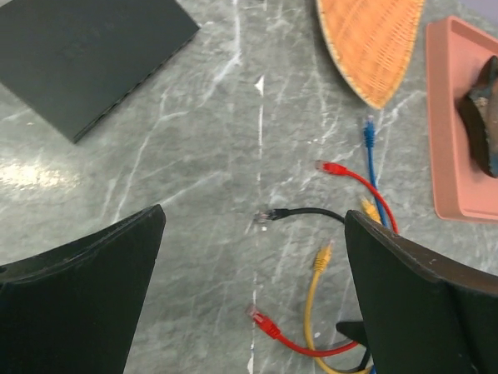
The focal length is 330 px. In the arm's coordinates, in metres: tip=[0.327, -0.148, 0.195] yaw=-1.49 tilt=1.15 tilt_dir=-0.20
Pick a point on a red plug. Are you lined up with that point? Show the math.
Red plug: pixel (330, 167)
Where the gripper would land if lowered straight down: (156, 224)
Error right in the picture ≈ 0.201 m
Error up in the picture ≈ 0.075 m
Picture right, in the arm's axes = (cos(yaw), sin(yaw)) = (cos(-1.49), sin(-1.49)) = (0.081, -0.997)
Picture up, in the arm's axes = (-sin(yaw), cos(yaw)) = (0.997, 0.081)
Move = error right × picture right + error up × picture up = 0.201 × (0.081, -0.997) + 0.075 × (0.997, 0.081) = (0.091, -0.194) m
New position = tip + move = (0.327, -0.148) + (0.091, -0.194) = (0.418, -0.342) m
Distance to move = √(0.091² + (-0.194)²) = 0.214 m
Lined up (within 0.02 m)? 0.214 ≥ 0.02, so no
